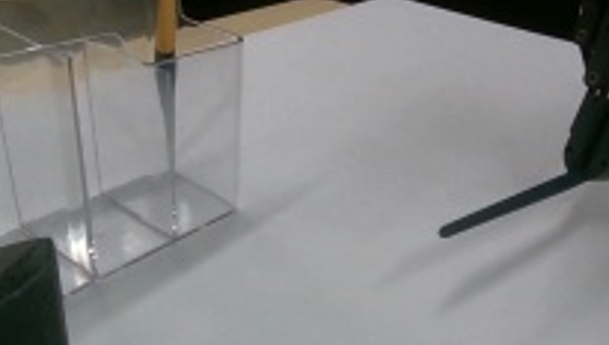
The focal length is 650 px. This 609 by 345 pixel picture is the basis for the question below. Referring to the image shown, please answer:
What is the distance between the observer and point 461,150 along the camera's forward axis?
0.396 meters

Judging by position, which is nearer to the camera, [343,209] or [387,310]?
[387,310]

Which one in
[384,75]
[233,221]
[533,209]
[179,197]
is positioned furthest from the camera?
[384,75]

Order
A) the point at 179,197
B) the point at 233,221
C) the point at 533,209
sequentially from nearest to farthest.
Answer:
the point at 179,197, the point at 233,221, the point at 533,209

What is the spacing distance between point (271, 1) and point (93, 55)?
1.510m

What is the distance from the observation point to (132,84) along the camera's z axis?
0.777 ft

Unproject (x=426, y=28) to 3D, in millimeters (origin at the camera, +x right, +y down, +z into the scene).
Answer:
(116, -136, 620)

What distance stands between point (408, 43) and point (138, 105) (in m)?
0.376

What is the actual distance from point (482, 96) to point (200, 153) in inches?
10.58

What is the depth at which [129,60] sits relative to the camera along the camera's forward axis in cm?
23.2

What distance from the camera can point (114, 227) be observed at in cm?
25.5

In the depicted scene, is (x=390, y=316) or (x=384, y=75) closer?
(x=390, y=316)

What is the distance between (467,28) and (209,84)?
0.424 meters

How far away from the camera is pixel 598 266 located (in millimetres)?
298

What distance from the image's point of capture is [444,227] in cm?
30.9

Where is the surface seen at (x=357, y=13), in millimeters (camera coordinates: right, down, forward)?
(53, -157, 653)

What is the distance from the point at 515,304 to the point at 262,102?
0.231 metres

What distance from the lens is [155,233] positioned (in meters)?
0.276

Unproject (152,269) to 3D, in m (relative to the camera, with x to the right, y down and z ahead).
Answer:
(-0.064, 0.041, 0.272)

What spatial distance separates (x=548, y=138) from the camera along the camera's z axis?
1.373 feet

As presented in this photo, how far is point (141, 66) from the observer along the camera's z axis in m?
0.237

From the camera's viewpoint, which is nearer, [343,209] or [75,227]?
[75,227]

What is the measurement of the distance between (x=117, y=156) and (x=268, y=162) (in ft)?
0.434
